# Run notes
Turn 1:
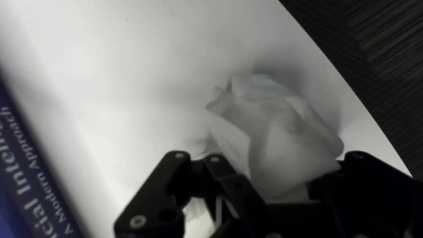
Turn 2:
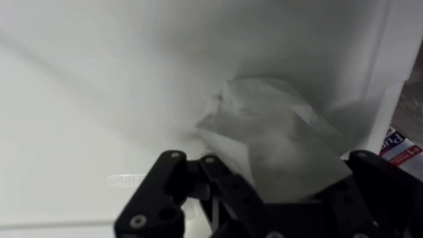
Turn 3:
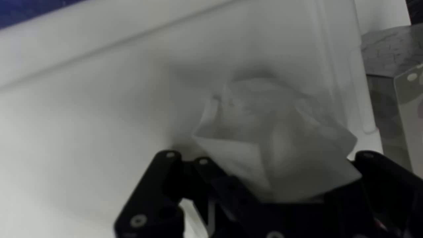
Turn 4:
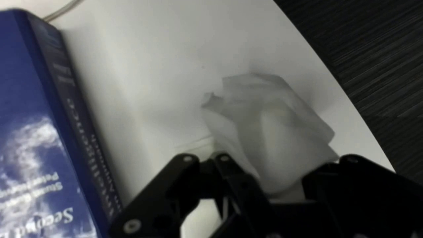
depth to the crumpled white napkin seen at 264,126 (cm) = 13.6
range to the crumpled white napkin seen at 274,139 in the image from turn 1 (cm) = 12.8
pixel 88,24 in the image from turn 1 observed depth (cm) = 15.1
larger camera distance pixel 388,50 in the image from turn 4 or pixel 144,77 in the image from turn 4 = pixel 388,50 in the image from turn 4
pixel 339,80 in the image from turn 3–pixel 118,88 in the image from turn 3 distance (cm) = 12.7
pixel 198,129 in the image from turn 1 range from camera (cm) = 16.7
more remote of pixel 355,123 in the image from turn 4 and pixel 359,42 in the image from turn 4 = pixel 359,42 in the image from turn 4
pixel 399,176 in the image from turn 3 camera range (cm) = 10.5
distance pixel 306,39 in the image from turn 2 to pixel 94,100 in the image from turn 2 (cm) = 12.9
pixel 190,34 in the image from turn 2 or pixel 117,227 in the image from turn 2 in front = pixel 117,227 in the image from turn 2
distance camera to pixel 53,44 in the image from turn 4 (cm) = 14.1
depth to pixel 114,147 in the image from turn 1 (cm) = 16.3
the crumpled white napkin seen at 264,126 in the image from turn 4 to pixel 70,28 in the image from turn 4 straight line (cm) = 14.1
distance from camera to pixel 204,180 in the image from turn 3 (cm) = 10.9
